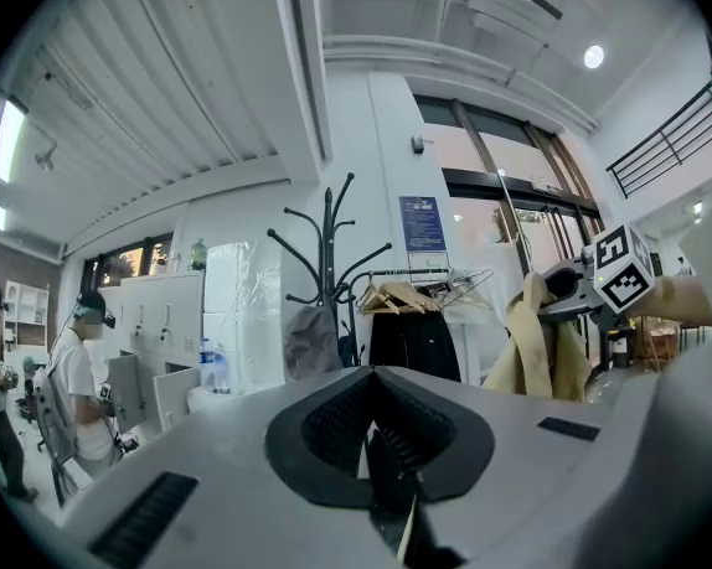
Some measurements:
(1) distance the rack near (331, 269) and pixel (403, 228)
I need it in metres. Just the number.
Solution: 0.90
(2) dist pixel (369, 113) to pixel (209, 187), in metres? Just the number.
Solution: 1.76
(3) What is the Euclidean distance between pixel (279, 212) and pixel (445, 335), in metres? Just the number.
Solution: 1.39
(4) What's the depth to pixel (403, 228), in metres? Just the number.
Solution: 1.28
